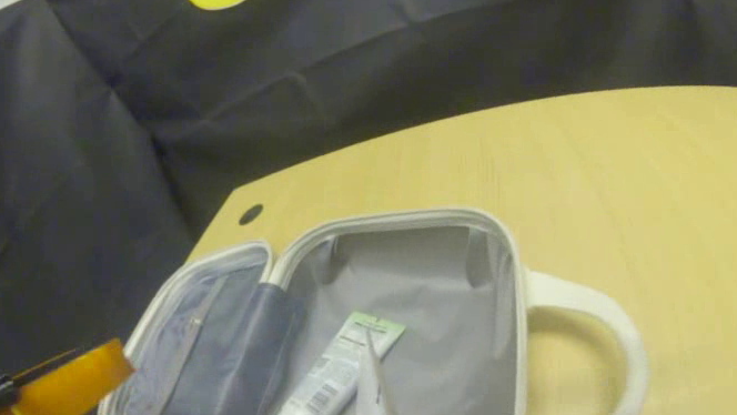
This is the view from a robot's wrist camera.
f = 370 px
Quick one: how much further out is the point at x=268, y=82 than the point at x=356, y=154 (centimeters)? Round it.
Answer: About 13 centimeters.
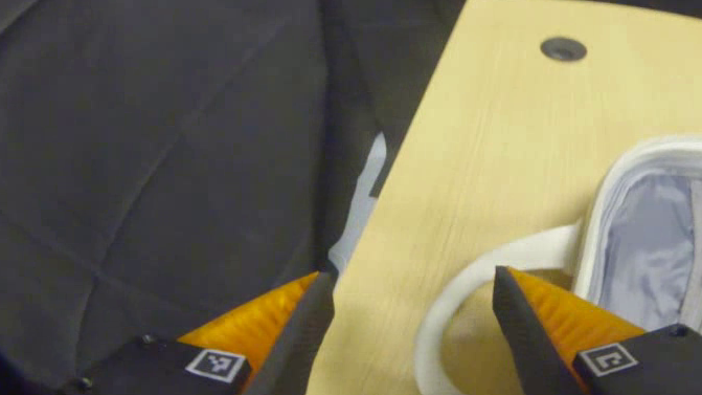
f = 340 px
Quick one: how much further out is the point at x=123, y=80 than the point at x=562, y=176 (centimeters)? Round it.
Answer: About 15 centimeters.
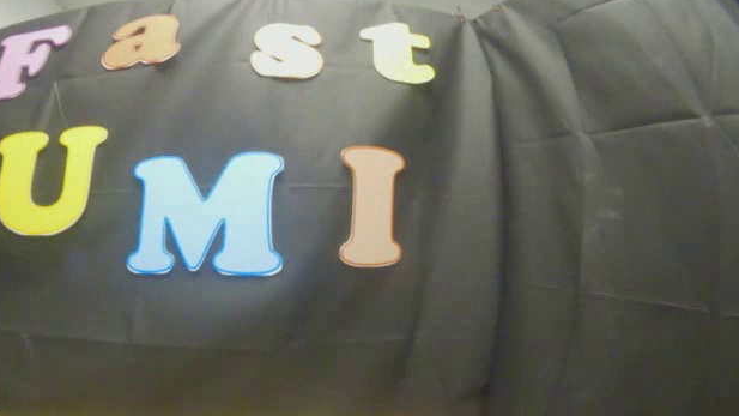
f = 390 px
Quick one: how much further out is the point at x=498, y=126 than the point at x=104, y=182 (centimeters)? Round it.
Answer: About 25 centimeters.
